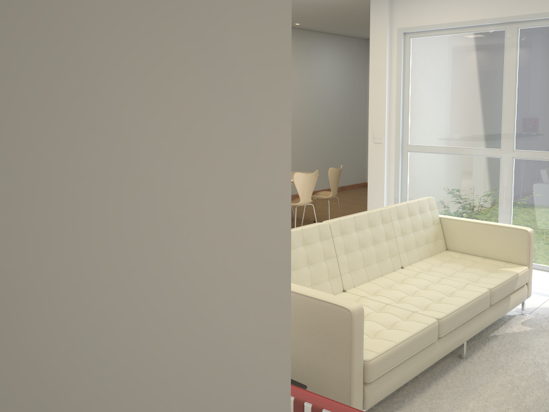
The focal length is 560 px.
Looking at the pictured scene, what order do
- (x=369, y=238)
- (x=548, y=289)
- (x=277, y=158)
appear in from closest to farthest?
(x=277, y=158), (x=369, y=238), (x=548, y=289)

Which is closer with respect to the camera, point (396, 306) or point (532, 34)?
point (396, 306)

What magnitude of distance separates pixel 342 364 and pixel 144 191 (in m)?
2.87

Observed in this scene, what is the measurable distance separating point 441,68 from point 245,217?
6.77 metres

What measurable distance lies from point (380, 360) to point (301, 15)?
686 cm

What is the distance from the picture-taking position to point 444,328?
3.56 metres

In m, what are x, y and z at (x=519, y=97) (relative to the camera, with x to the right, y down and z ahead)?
(2.64, -1.17, 5.94)

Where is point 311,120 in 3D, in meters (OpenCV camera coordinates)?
(0.72, -1.64, 10.73)

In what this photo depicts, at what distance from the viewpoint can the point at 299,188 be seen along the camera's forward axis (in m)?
7.35

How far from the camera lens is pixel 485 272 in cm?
447

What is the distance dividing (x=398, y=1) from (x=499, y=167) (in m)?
2.35

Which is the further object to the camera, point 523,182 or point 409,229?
point 523,182

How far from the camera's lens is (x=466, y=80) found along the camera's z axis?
631 cm

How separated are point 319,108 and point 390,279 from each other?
277 inches

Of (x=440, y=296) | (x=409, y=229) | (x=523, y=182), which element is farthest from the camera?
(x=523, y=182)

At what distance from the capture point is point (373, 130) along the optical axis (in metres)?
7.09

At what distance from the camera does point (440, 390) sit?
354 centimetres

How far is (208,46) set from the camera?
21 centimetres

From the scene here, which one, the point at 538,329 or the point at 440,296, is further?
the point at 538,329

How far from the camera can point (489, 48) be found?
608 cm

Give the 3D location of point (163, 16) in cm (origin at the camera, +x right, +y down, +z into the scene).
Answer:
(-4, -7, 19)

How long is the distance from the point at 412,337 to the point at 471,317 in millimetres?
786

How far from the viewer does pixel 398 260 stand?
4536 millimetres
